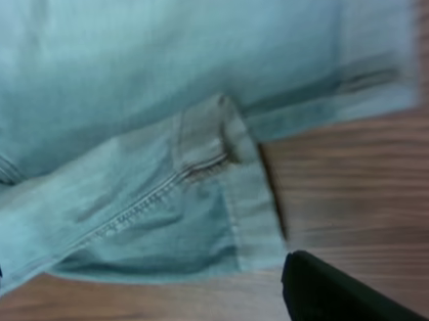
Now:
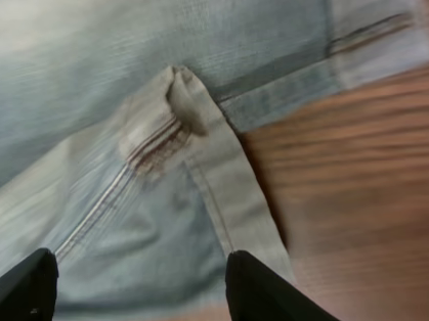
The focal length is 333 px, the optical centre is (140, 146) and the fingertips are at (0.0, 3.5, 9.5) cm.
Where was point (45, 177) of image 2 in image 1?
[98, 165]
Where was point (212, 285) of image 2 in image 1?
[221, 261]
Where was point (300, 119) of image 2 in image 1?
[307, 137]
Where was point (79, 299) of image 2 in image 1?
[110, 260]
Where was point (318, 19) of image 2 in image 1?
[328, 64]
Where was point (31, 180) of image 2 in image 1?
[86, 166]
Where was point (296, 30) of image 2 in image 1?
[310, 69]
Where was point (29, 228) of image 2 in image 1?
[81, 202]
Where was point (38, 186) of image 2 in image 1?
[92, 171]
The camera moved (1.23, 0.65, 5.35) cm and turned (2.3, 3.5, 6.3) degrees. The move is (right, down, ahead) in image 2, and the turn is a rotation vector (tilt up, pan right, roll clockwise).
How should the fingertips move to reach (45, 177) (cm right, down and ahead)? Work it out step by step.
Match in image 1: (98, 165)
Lens distortion: small
With the camera's turn undone = (98, 165) rotated by (-2.3, -3.5, -6.3) degrees = (80, 184)
Disparity in x = 80 - 45 = 35 px
Pixels from centre = 80 - 140 = -60 px
Depth = (focal length * move right - pixels from centre * move ahead) / disparity = (333 * 1.23 - (-60) * 5.35) / 35 = (409.59 - (-321)) / 35 = 730.59 / 35 = 20.9 cm
Right of the camera = (x - centre x) * depth / focal length = (45 - 140) * 20.9 / 333 = -6.0 cm
Down from the camera = (y - centre y) * depth / focal length = (177 - 146) * 20.9 / 333 = 1.9 cm
Offset = (right, down, depth) - fingertips = (-6.0, 1.9, 20.9) - (0.0, 3.5, 9.5) = (-6.0, -1.6, 11.4) cm
Between the fingers? no
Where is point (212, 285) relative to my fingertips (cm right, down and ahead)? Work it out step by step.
Match in image 1: (221, 261)
Lens distortion: small
With the camera's turn undone = (221, 261) rotated by (-2.3, -3.5, -6.3) degrees = (214, 266)
Disparity in y = 266 - 285 = -19 px
Pixels from centre = 266 - 146 = 120 px
Depth = (focal length * move down - pixels from centre * move ahead) / disparity = (333 * 0.65 - 120 * 5.35) / (-19) = (216.45 - 642) / (-19) = -425.55 / (-19) = 22.4 cm
Right of the camera = (x - centre x) * depth / focal length = (212 - 140) * 22.4 / 333 = 4.8 cm
Down from the camera = (y - centre y) * depth / focal length = (285 - 146) * 22.4 / 333 = 9.4 cm
Offset = (right, down, depth) - fingertips = (4.8, 9.4, 22.4) - (0.0, 3.5, 9.5) = (4.8, 5.9, 12.9) cm
Between the fingers? no
